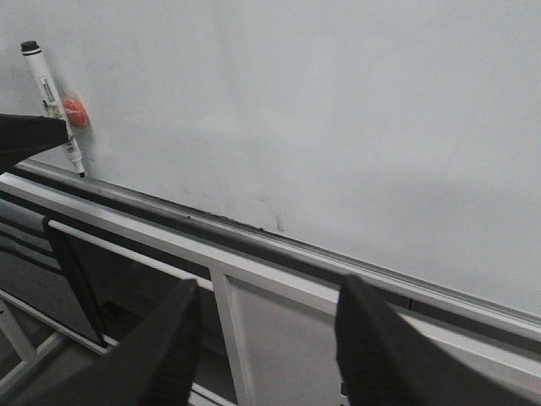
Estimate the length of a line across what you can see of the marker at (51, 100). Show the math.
True size ≈ 14.8 cm
Opposite edges: (27, 41), (82, 177)
Size in pixels = √((82 - 27)² + (177 - 41)²) = 147 px
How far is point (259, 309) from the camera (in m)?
0.446
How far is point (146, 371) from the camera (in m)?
0.069
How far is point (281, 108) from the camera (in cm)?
28.2
